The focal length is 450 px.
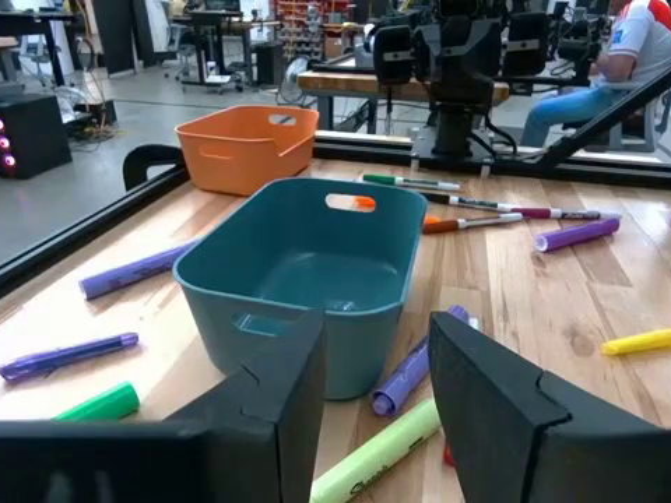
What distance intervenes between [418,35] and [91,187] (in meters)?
3.138

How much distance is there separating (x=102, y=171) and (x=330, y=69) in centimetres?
224.4

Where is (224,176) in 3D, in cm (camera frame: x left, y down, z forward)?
(14.5, -9.8, 59.4)

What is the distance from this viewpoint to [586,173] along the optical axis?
0.691 m

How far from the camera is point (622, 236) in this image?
505 mm

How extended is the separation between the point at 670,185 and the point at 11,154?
3.789 meters

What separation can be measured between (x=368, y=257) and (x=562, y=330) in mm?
180

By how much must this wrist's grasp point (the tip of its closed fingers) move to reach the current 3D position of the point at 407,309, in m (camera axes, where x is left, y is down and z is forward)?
(-0.049, 0.029, 0.271)

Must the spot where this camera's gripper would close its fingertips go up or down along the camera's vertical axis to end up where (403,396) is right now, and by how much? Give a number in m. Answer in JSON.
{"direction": "down", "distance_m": 0.071}

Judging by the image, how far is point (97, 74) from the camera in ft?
15.802

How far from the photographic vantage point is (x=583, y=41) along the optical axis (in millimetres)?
1618

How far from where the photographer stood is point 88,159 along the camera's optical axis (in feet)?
11.917

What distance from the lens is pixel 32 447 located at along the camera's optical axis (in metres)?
0.035

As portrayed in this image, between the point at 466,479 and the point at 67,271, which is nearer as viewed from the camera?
the point at 466,479

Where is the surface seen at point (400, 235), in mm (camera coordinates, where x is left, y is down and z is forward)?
(-60, -15, 415)

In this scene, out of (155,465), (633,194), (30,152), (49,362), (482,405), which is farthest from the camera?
(30,152)

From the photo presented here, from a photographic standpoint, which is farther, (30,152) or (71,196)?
(30,152)

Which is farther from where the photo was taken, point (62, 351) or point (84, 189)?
point (84, 189)

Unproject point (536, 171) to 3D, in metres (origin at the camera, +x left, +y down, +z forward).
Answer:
(-0.318, -0.127, 0.710)

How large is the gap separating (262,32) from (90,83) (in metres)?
1.851

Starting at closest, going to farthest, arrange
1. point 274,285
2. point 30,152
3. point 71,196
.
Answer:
point 274,285, point 71,196, point 30,152

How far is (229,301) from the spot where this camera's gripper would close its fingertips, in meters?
0.164

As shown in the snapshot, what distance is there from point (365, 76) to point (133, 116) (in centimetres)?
371.9

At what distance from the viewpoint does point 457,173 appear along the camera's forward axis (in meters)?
0.718

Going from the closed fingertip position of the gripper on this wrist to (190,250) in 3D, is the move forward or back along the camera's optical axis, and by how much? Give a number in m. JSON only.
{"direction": "forward", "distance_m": 0.190}

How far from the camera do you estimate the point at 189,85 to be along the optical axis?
5415mm

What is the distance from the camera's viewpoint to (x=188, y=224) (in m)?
0.525
